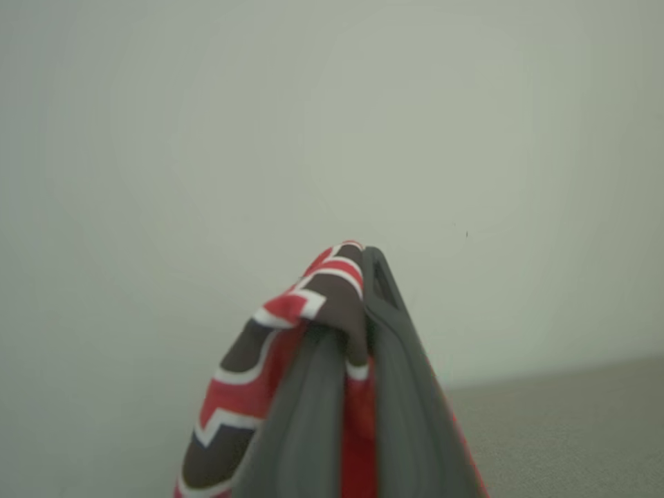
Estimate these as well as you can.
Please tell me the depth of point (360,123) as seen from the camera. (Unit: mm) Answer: About 445 millimeters from the camera.
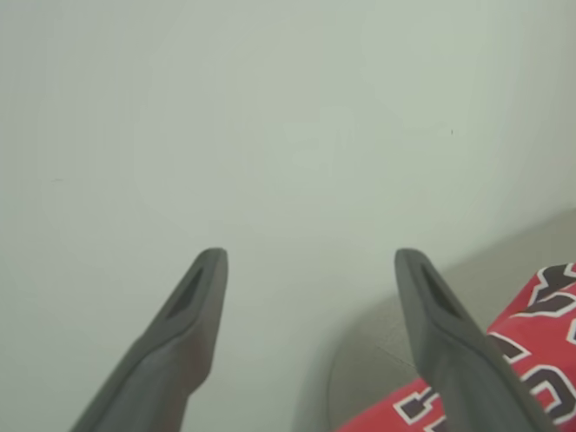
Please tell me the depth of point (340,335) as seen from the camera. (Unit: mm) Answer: About 733 millimeters from the camera.
